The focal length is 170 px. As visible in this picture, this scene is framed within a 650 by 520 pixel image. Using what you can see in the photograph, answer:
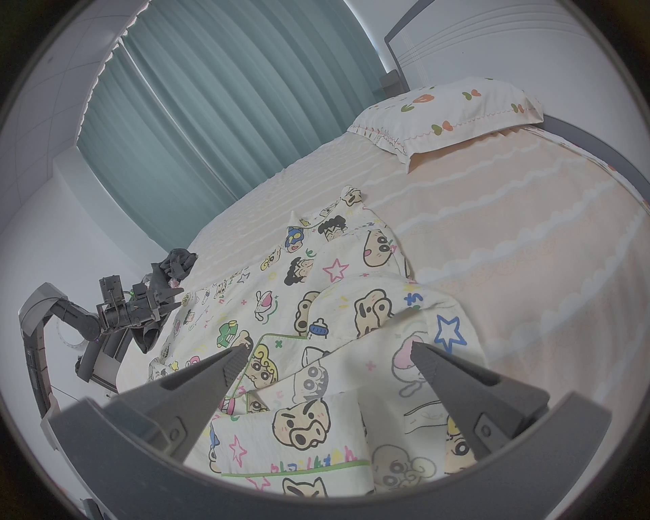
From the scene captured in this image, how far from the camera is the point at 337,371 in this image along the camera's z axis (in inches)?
5.15

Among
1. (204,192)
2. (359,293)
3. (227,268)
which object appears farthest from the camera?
(204,192)

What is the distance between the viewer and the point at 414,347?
3.53 inches

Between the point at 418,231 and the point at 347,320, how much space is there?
127 mm

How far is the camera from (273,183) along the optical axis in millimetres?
891

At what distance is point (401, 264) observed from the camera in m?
0.156

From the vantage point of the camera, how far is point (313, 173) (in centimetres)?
58.9

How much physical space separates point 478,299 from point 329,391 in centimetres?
14.0

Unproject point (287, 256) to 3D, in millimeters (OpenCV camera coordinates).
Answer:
(-57, -7, 271)

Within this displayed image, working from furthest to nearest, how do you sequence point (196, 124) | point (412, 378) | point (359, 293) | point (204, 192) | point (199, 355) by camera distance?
point (204, 192) > point (196, 124) > point (199, 355) > point (359, 293) > point (412, 378)

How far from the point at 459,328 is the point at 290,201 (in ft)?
1.609

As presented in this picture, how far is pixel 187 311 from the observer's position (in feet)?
1.238

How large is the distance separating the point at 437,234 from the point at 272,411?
22.8cm

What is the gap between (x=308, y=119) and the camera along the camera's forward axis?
3.714 feet

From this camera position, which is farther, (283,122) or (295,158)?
(295,158)

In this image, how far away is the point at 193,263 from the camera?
2.334 ft

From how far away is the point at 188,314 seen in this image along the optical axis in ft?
1.192

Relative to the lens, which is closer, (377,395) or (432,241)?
(377,395)

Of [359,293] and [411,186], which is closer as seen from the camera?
[359,293]

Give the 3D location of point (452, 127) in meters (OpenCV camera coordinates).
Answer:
(0.241, -0.250, 0.233)

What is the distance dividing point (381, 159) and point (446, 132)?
159 mm

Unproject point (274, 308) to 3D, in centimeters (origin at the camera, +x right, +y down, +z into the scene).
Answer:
(-6.5, 6.3, 21.8)

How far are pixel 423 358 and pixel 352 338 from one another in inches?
2.72
